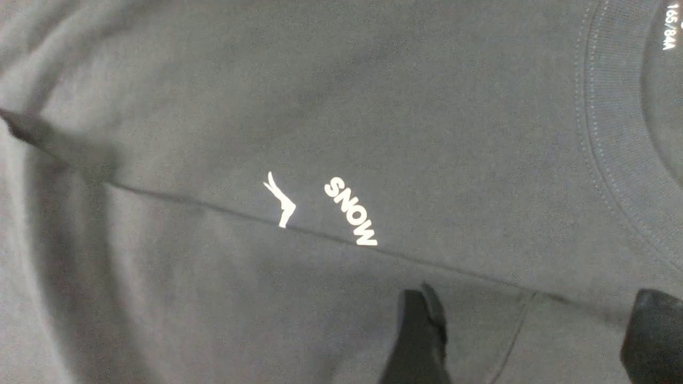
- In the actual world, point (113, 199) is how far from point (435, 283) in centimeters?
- 15.5 cm.
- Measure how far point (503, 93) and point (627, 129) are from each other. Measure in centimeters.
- 5.0 cm.
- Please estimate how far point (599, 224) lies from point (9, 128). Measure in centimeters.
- 27.2 cm.
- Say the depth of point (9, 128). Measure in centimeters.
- 23.5 cm.
